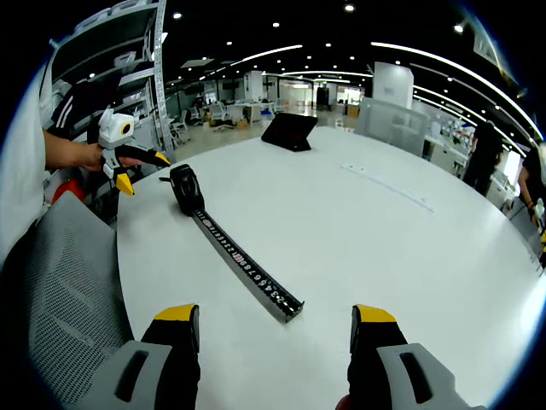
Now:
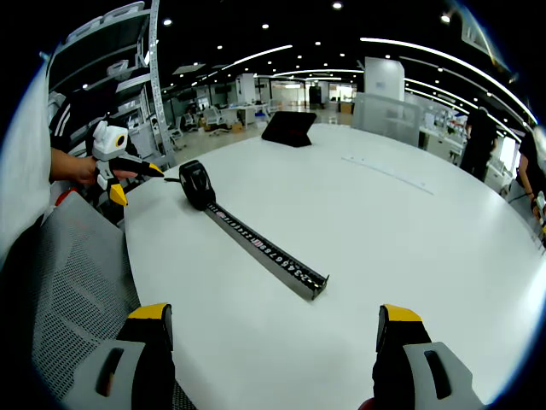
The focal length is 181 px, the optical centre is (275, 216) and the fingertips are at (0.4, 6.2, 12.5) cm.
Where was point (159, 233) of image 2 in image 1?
[147, 237]
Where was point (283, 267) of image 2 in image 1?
[260, 287]
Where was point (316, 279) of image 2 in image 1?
[292, 302]
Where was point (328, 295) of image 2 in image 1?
[303, 319]
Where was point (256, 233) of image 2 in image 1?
[238, 247]
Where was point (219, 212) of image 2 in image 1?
[206, 220]
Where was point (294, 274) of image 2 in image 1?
[270, 295]
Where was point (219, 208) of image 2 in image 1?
[206, 216]
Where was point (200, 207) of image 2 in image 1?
[188, 213]
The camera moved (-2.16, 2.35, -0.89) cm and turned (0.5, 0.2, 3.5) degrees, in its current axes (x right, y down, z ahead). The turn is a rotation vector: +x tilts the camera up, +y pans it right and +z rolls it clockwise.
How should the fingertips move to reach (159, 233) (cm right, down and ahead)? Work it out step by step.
Match in image 1: (147, 237)
Lens distortion: too large to triangulate
Depth by eye ~ 27.5 cm
Right of the camera ~ -20.8 cm
Down from the camera ~ 3.0 cm
Offset = (right, down, depth) - fingertips = (-20.8, 3.0, 27.5) - (0.4, 6.2, 12.5) = (-21.2, -3.2, 15.0) cm
Between the fingers? no
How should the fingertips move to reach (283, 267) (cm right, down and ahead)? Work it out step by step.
Match in image 1: (260, 287)
Lens distortion: too large to triangulate
Depth by eye ~ 19.7 cm
Right of the camera ~ 0.9 cm
Down from the camera ~ 5.7 cm
Offset = (right, down, depth) - fingertips = (0.9, 5.7, 19.7) - (0.4, 6.2, 12.5) = (0.5, -0.5, 7.2) cm
Between the fingers? no
